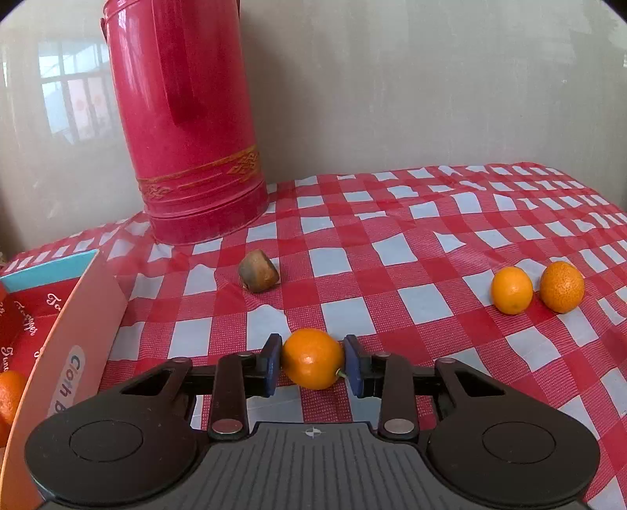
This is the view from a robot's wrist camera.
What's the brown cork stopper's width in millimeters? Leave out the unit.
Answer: 27
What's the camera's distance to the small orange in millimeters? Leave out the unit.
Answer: 128
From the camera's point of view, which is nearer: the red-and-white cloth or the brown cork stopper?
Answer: brown cork stopper
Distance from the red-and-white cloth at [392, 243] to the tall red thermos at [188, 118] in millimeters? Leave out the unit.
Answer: 214
